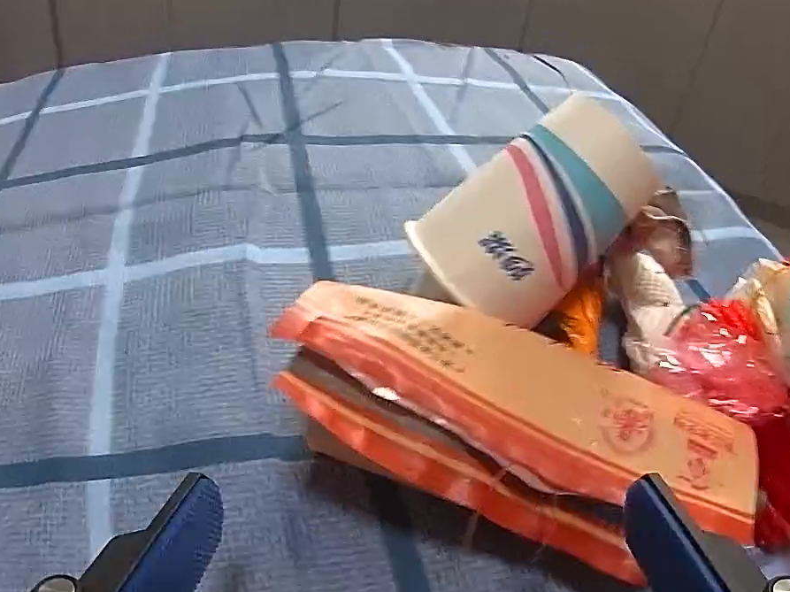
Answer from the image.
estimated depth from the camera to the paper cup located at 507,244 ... 18.5 cm.
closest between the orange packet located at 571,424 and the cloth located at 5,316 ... The orange packet.
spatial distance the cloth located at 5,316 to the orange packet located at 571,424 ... 25.0 cm.
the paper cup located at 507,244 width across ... 5.2 cm.
